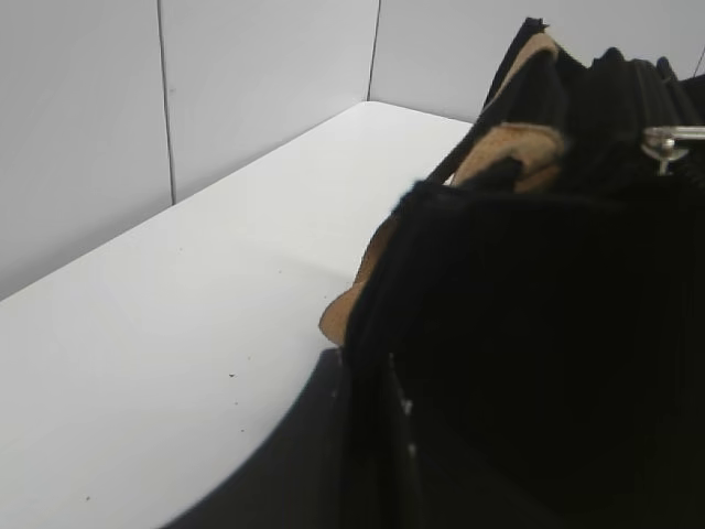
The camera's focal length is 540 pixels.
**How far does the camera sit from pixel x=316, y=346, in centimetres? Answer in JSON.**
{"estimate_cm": 34.1}

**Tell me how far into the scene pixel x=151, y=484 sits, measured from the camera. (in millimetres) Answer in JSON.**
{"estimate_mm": 249}

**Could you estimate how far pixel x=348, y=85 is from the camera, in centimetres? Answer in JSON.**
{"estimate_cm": 74.4}

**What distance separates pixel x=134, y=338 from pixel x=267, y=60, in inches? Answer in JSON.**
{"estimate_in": 13.3}

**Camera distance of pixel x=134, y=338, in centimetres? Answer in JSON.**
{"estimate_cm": 33.3}

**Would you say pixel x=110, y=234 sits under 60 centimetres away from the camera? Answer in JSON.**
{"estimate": true}

